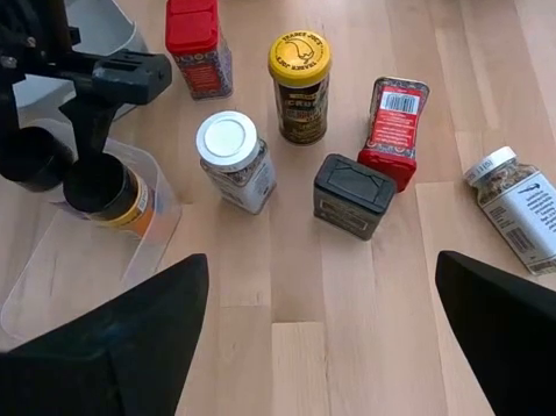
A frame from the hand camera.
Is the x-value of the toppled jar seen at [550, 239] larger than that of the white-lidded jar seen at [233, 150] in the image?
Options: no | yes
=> yes
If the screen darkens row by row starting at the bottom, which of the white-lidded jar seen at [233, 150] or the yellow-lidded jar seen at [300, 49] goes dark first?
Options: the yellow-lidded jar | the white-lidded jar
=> the white-lidded jar
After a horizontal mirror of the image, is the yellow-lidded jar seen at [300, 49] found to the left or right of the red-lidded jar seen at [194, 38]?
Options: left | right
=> left
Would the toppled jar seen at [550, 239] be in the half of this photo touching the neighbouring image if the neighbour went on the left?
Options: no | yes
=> no
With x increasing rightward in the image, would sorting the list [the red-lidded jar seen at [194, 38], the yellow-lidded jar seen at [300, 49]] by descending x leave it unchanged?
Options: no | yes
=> no
